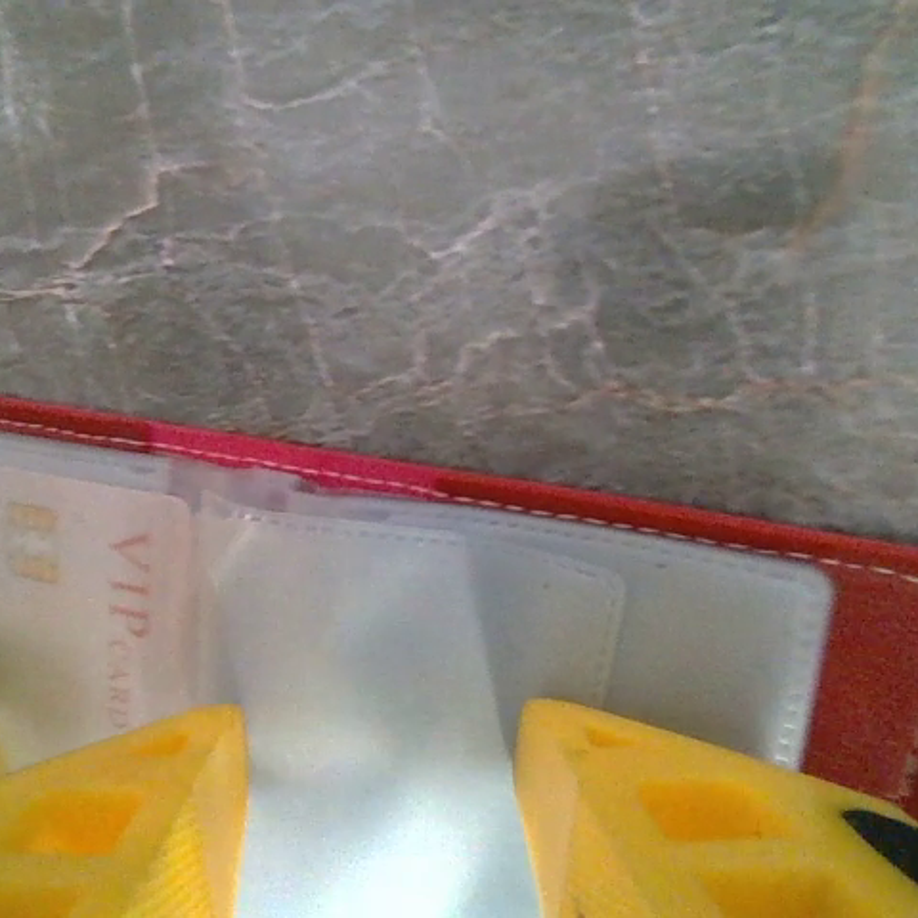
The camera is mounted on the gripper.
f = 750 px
Would a left-to-right scan of this photo reach the credit card @ (65, 603) before the sleeve @ (660, 632)?
yes

Suppose another picture is butted against this photo's right edge. Is the credit card @ (65, 603) nearer that shared border than the opposite edge?
no

